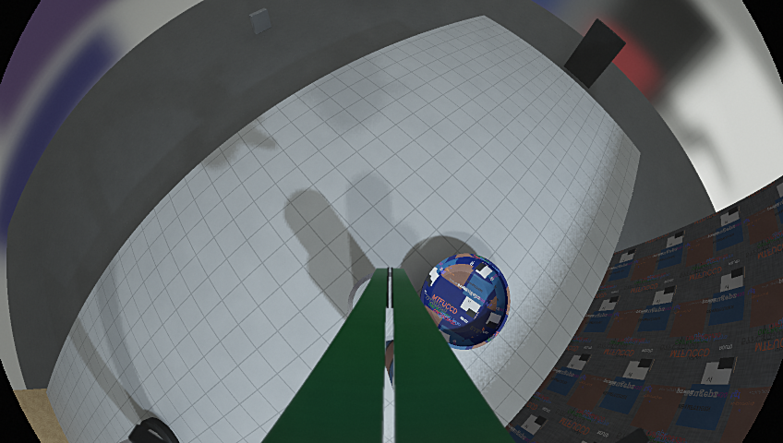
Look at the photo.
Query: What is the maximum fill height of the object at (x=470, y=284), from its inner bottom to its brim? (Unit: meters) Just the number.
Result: 0.027
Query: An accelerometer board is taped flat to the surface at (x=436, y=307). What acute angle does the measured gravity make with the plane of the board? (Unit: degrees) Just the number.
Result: 89
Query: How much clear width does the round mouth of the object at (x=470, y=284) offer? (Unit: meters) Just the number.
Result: 0.108
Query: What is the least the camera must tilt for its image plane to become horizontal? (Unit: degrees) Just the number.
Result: 19
